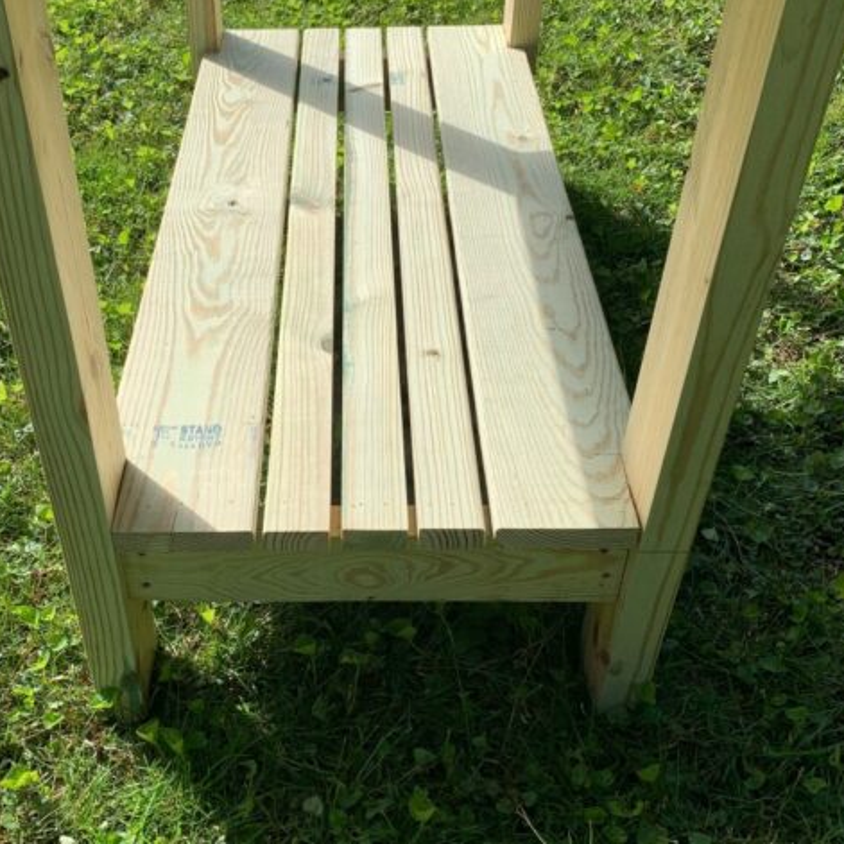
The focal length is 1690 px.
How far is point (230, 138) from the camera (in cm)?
225.3
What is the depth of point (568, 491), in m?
1.573
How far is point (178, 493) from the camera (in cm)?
158.3
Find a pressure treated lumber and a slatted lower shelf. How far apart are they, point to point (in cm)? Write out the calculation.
Pressure treated lumber: pixel (22, 190), depth: about 133.1 cm
Slatted lower shelf: pixel (371, 334), depth: about 182.7 cm
Gap across the image: about 31.2 cm
Depth gap = 182.7 - 133.1 = 49.6 cm
Distance = sqrt(gap across the image^2 + depth gap^2) = sqrt(31.2^2 + 49.6^2) = 58.6 cm
